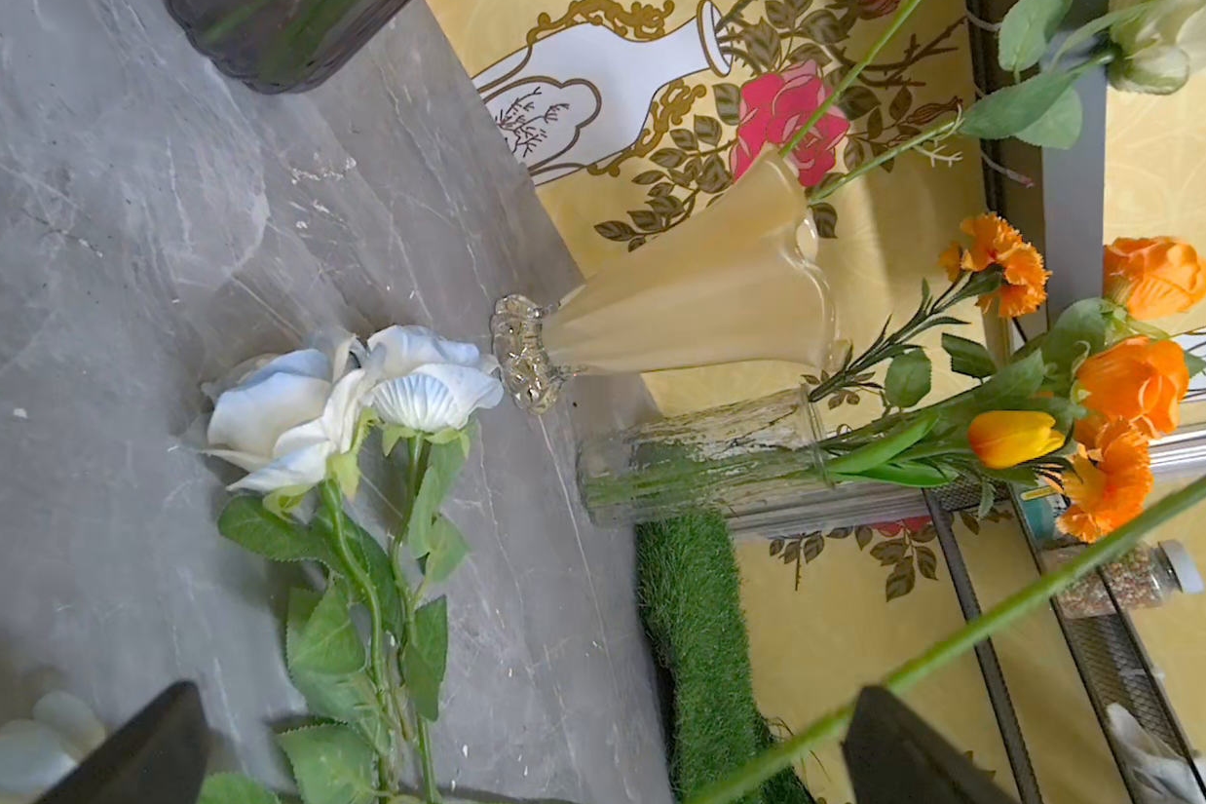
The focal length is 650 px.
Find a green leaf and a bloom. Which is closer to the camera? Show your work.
Green leaf: at (332, 760), depth: about 26.2 cm
Bloom: at (1157, 277), depth: about 48.0 cm
Comparison: 26.2 < 48.0
Closer to the camera: green leaf
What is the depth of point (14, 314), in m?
0.217
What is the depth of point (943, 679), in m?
0.755
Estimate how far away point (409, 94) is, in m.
0.483
